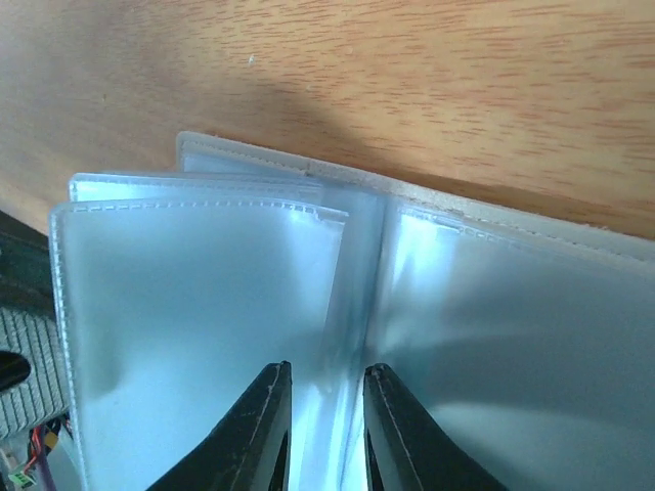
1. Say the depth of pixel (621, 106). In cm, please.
6.0 centimeters.
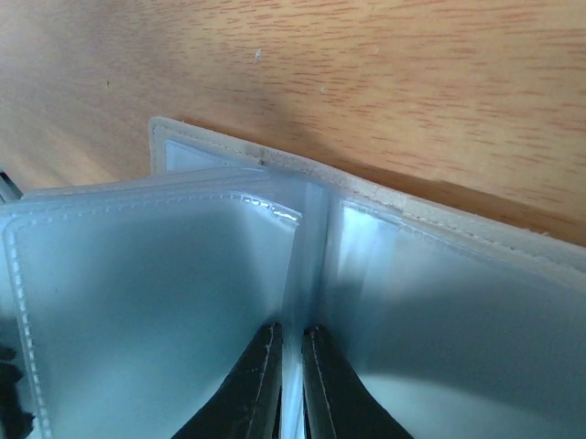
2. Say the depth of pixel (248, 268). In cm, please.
8.7 centimeters.
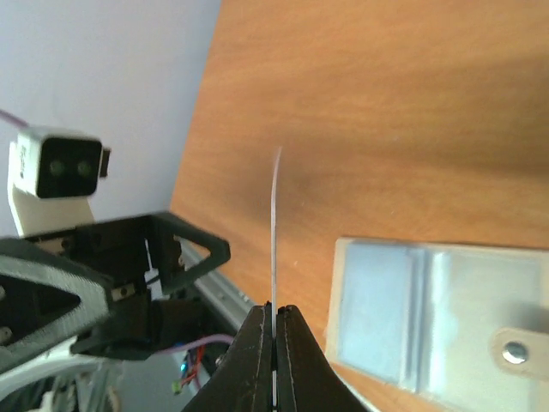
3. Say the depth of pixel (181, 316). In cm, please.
42.4 centimeters.
